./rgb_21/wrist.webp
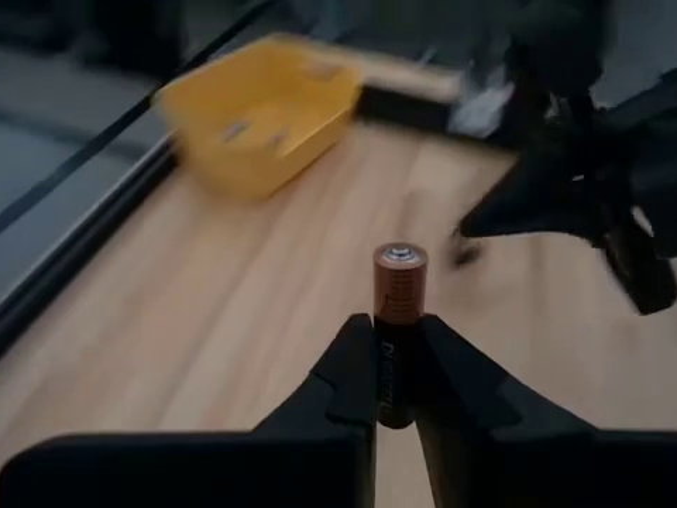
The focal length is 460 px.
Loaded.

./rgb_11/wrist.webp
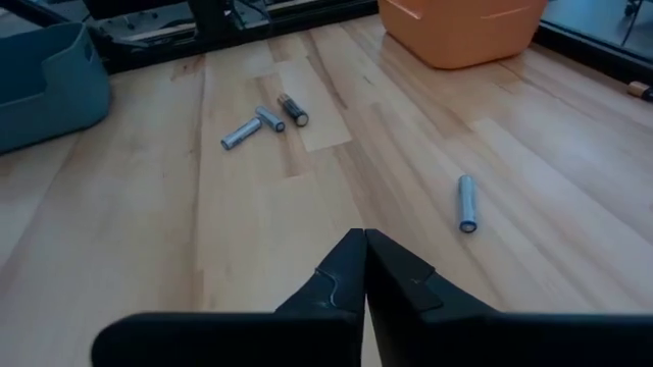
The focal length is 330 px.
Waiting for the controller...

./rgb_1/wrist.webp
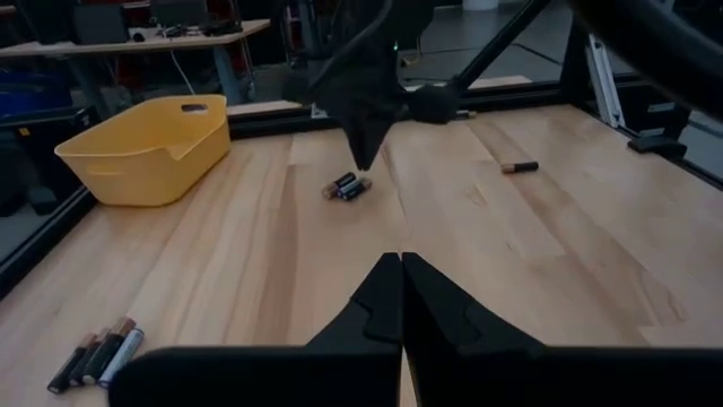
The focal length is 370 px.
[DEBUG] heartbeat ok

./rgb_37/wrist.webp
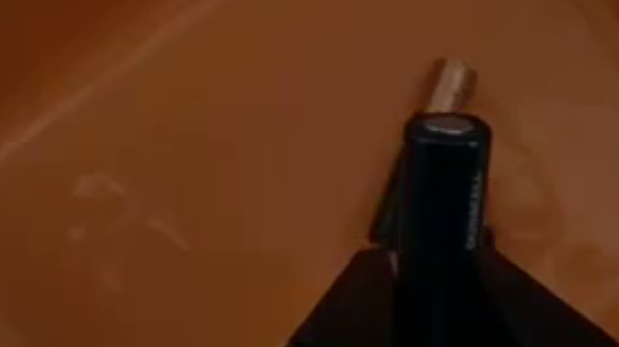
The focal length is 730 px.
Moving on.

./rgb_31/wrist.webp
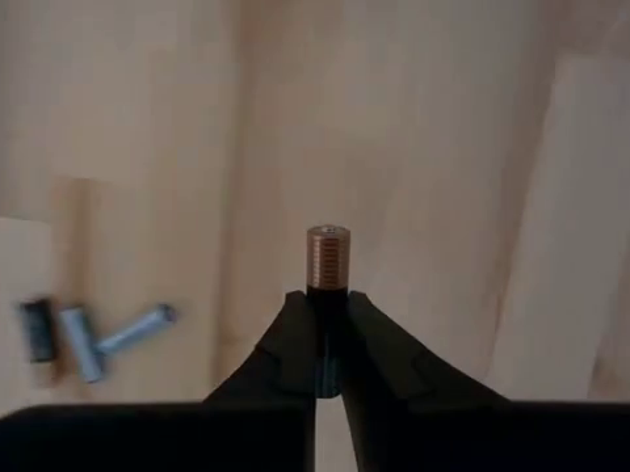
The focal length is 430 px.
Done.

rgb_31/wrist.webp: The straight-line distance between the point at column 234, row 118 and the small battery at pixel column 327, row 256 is 118 millimeters.
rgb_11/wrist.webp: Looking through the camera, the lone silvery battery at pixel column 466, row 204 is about 208 millimeters away.
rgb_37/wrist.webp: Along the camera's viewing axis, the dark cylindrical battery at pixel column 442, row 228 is 86 millimeters out.
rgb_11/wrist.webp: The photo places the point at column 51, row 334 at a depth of 188 millimeters.
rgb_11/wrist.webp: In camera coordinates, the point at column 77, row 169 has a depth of 309 millimeters.
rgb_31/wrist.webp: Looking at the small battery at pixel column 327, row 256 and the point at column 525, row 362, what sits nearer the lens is the small battery at pixel column 327, row 256.
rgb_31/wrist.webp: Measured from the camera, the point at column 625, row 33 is 180 millimeters away.
